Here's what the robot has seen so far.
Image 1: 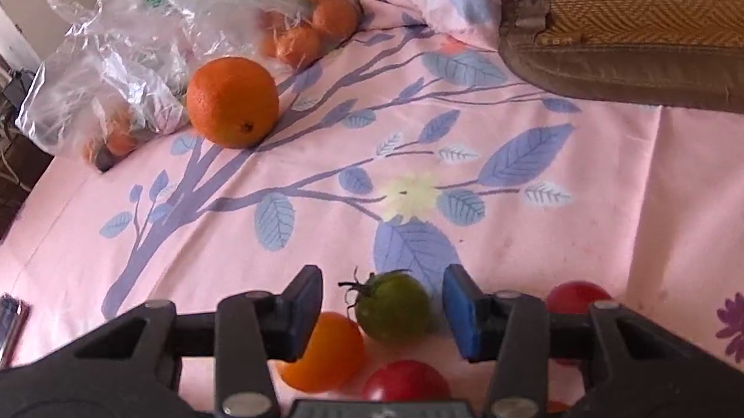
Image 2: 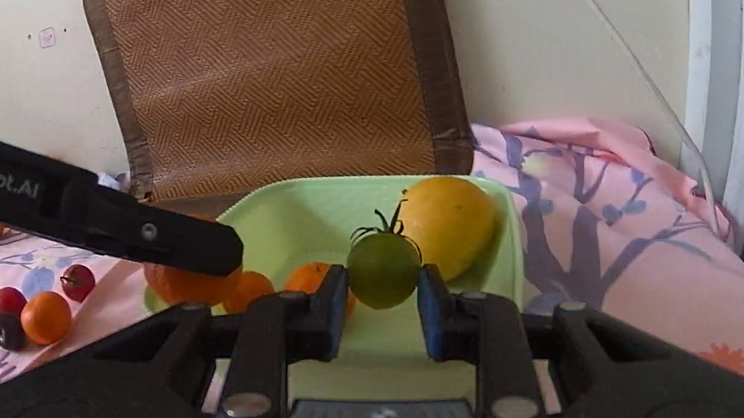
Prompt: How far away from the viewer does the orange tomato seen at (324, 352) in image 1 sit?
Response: Approximately 15.3 cm.

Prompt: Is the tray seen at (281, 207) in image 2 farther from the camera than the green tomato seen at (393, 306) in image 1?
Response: Yes.

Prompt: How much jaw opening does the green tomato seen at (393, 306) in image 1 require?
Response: Approximately 2.9 cm.

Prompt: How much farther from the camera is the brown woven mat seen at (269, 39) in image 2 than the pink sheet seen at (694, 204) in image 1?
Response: 26.9 cm.

